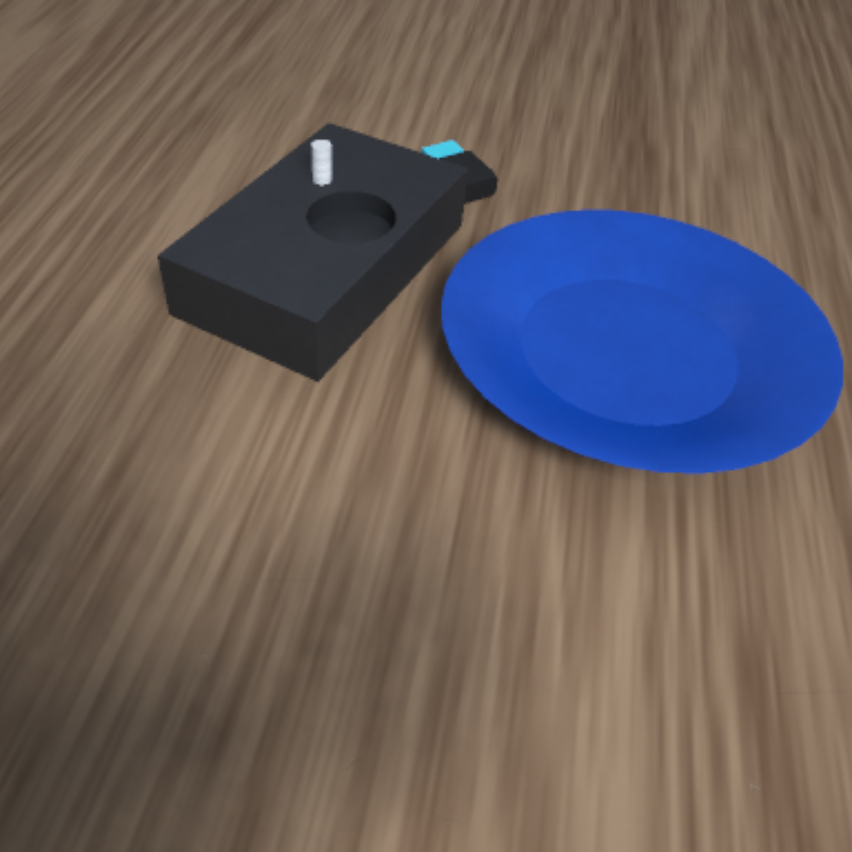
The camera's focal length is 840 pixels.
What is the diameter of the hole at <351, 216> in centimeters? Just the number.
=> 3.9
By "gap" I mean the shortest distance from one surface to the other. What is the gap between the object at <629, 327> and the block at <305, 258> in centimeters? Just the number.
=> 2.1
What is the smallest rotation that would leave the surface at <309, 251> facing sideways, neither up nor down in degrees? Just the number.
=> 90
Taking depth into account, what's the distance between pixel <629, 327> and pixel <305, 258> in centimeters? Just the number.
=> 14.3
